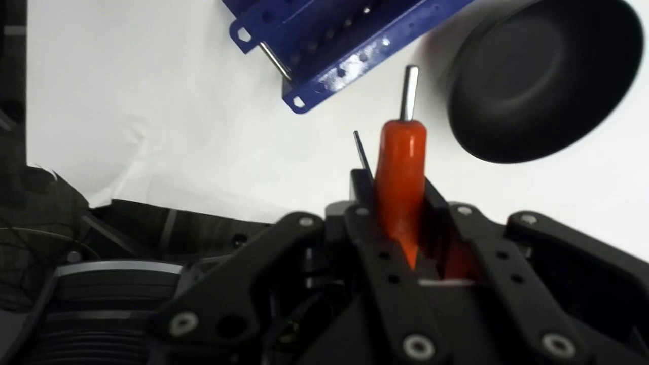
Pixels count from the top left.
Prompt: What's the distance from my viewpoint to the spot at (541, 342)? A rough figure will do.
Response: About 7 cm.

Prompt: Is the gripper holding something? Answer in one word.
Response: Yes

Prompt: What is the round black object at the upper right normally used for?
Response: It looks like a bowl, which is normally used for holding food or small items.

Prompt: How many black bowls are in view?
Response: One

Prompt: Which object lies further away from the lens, the spot at (255, 143) or the spot at (403, 162)?
Response: The spot at (255, 143).

Prompt: If you measured from the camera, would the spot at (177, 332) or the spot at (428, 189) be closer?
Response: The spot at (177, 332).

